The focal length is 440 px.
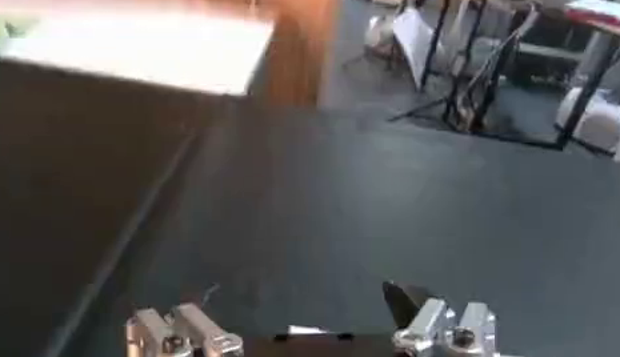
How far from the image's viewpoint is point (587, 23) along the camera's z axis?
1.802 m

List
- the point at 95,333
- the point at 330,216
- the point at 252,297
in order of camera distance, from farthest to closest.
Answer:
the point at 330,216 → the point at 252,297 → the point at 95,333

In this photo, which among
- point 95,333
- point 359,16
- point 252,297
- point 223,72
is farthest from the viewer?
point 359,16

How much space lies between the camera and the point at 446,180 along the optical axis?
1.633 feet

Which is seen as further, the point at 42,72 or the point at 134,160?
the point at 42,72

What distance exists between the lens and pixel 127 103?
0.539m

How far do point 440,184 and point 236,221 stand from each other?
0.233 metres

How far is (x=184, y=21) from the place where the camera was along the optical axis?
892 mm

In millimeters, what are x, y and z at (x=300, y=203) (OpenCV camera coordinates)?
(-10, 24, 421)

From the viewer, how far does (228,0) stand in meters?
1.134

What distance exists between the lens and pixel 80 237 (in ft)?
1.097

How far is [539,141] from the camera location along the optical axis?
256.7 centimetres

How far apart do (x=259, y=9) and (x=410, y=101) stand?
216.8 cm

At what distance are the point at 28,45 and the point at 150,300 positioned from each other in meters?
0.564

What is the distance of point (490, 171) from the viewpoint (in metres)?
0.530

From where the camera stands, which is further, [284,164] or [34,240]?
[284,164]

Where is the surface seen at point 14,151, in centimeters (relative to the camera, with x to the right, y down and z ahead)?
(-29.4, -2.7, 41.8)

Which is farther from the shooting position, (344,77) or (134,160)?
(344,77)

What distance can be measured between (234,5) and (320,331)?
95.9 cm

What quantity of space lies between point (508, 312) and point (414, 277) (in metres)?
0.073

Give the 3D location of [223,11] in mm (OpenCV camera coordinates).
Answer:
(-203, -388, 1019)

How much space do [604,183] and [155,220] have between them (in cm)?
51.7

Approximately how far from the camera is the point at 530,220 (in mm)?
455
